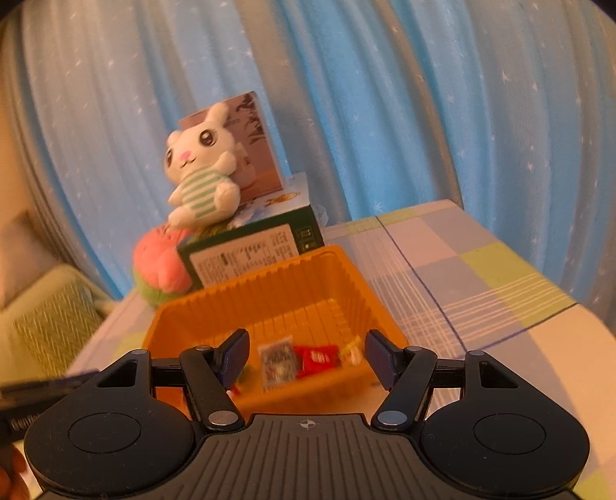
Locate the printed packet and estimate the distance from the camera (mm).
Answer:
[277, 362], 288 mm

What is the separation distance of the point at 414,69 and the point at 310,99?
22.4 centimetres

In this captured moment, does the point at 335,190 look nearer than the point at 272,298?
No

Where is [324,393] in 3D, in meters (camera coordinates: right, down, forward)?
(0.014, 0.110, 0.231)

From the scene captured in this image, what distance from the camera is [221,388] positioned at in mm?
70

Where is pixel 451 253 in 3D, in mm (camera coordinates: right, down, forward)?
(218, -20, 400)

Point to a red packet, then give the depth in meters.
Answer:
(317, 357), 0.271 meters

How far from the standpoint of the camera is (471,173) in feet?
1.907

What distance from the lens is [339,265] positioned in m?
0.352

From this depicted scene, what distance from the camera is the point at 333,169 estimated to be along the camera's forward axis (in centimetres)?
60.7

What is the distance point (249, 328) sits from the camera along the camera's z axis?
0.390m

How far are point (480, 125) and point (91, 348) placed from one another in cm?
98.4

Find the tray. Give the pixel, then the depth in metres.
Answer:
(346, 277), 0.327 metres

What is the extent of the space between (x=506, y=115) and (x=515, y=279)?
434 mm

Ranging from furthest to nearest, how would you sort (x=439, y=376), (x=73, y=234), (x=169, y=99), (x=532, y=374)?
(x=73, y=234), (x=169, y=99), (x=532, y=374), (x=439, y=376)

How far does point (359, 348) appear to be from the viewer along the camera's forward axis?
0.280 m

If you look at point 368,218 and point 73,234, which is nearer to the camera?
point 368,218

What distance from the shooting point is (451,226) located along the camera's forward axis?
1.537 ft

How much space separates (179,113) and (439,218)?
737 mm

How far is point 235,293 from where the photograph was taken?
37.9 centimetres
